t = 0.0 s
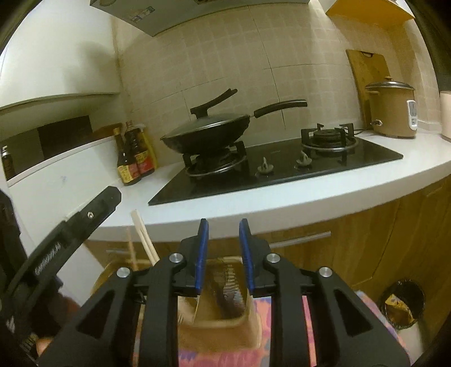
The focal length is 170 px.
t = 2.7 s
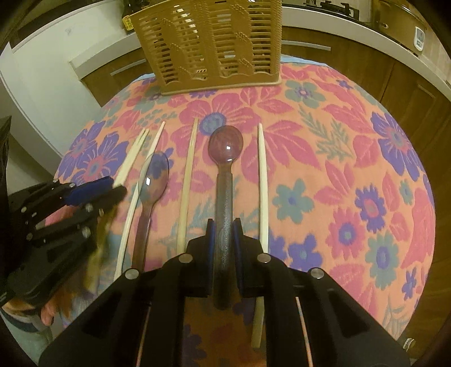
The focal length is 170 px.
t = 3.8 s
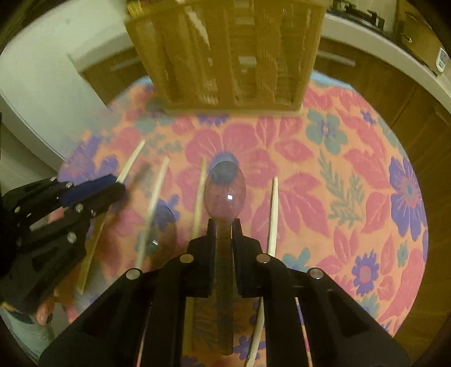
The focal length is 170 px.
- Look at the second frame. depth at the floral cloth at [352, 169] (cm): 13
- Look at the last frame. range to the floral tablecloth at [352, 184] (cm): 15
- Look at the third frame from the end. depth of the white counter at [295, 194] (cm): 30
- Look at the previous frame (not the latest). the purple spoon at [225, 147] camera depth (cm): 15
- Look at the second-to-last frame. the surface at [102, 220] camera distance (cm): 15
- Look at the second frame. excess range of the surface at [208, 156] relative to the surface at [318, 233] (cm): 5
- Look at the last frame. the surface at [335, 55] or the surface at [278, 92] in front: surface at [278, 92]
